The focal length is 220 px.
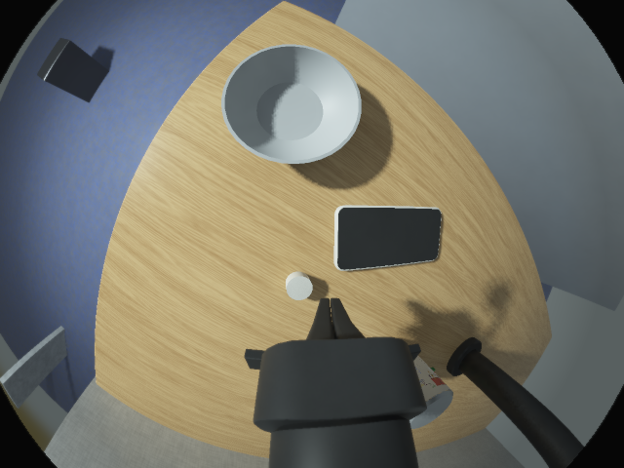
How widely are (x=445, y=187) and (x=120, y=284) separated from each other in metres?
0.43

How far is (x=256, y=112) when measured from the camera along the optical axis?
0.19 m

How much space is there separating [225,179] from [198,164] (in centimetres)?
3.4

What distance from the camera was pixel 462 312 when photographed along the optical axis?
0.958 ft

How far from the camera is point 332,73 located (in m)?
0.17

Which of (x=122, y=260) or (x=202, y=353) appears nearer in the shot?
(x=122, y=260)

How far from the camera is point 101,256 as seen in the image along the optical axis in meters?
0.85

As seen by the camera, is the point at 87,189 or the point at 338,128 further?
the point at 87,189

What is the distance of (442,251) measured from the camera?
0.26 meters

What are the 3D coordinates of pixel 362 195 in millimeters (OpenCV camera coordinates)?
(54, -41, 224)

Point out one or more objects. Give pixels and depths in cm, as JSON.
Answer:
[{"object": "bowl", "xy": [291, 103], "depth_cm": 19.1}, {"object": "cap", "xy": [298, 286], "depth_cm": 21.1}, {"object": "phone", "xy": [385, 236], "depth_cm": 22.8}]

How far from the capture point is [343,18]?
384 millimetres

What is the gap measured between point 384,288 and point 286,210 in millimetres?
150

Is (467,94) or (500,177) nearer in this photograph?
(467,94)

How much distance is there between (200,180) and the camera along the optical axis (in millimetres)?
191

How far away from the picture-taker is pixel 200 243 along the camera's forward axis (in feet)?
0.66

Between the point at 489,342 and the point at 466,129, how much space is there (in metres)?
0.64

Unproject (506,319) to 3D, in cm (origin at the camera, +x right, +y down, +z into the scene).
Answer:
(47.8, 21.0, 34.5)
